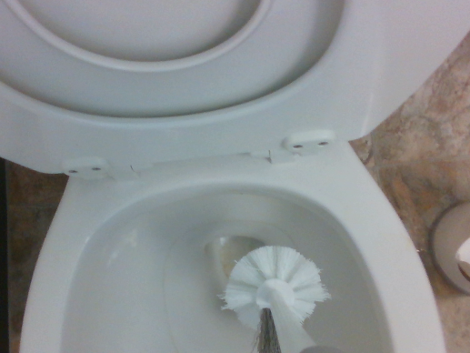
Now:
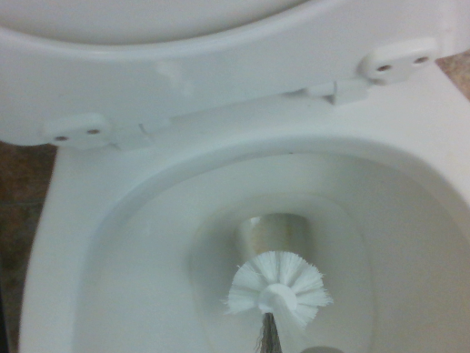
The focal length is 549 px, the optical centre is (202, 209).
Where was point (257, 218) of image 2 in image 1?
[226, 239]
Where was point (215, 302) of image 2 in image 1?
[182, 303]
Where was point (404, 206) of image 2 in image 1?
[325, 241]
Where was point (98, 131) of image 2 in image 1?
[100, 169]
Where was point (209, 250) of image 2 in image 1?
[182, 261]
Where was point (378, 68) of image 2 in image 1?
[294, 146]
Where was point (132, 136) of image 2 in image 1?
[124, 172]
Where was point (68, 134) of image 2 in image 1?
[78, 169]
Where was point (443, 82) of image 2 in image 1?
[349, 155]
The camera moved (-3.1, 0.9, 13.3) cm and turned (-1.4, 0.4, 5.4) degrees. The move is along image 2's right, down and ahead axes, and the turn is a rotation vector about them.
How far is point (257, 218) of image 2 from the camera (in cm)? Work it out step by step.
Match in image 1: (226, 239)
Lens distortion: small
Without the rotation = (226, 239) rotated by (1.4, -0.4, -5.4) degrees = (224, 223)
Shift in x = 224 − 257 = -33 px
Pixels from centre = 224 − 202 = 22 px
Depth = (focal length × move right − pixels from centre × move ahead) ÷ shift = (549 × (-3.1) − 22 × 13.3) ÷ (-33) = (-1701.9 − 292.6) ÷ (-33) = -1994.5 ÷ (-33) = 60.4 cm
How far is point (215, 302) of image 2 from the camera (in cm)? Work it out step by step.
Match in image 1: (182, 303)
Lens distortion: small
Without the rotation = (182, 303) rotated by (1.4, -0.4, -5.4) degrees = (187, 291)
Shift in x = 187 − 215 = -28 px
Pixels from centre = 187 − 202 = -15 px
Depth = (focal length × move right − pixels from centre × move ahead) ÷ shift = (549 × (-3.1) − (-15) × 13.3) ÷ (-28) = (-1701.9 − (-199.5)) ÷ (-28) = -1502.4 ÷ (-28) = 53.7 cm
